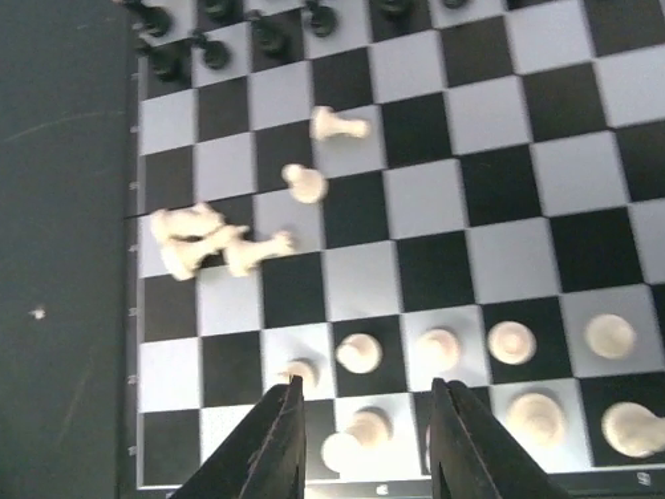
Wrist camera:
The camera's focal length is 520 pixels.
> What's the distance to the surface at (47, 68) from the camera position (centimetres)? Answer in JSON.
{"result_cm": 32.7}
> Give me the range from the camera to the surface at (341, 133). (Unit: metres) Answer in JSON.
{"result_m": 0.233}
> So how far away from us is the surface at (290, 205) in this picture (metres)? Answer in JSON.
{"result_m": 0.241}
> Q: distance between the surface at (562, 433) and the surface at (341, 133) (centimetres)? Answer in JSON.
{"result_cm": 15.0}
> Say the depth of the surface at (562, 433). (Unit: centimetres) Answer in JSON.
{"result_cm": 18.7}
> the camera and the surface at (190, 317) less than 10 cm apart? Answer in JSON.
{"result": false}
